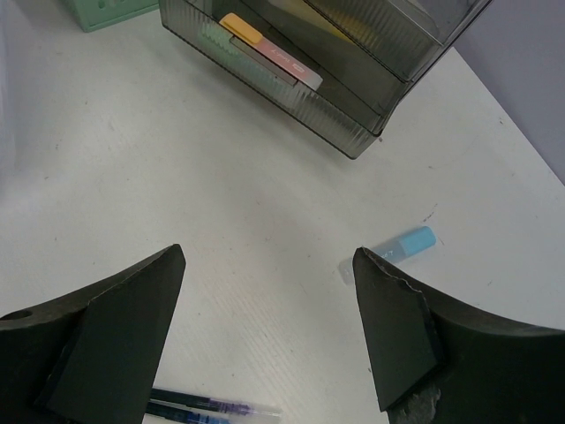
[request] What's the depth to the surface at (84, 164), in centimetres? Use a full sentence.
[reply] From the lens, the surface at (84, 164) is about 33.6 centimetres away.
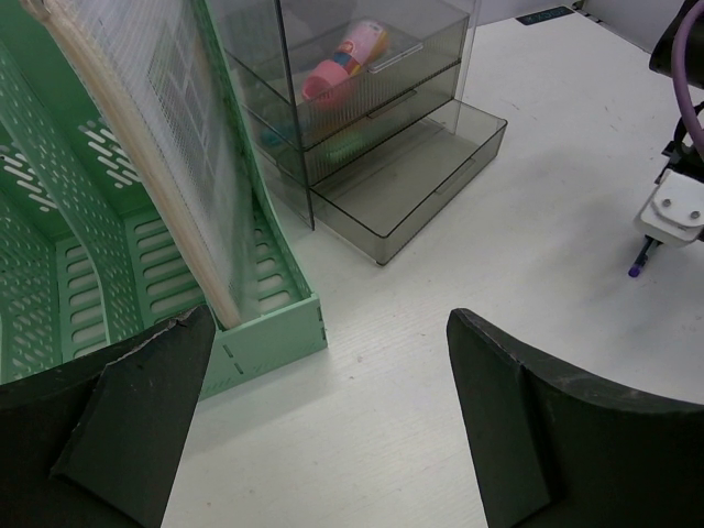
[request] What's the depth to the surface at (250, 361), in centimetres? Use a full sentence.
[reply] From the lens, the surface at (250, 361) is about 37.3 centimetres away.
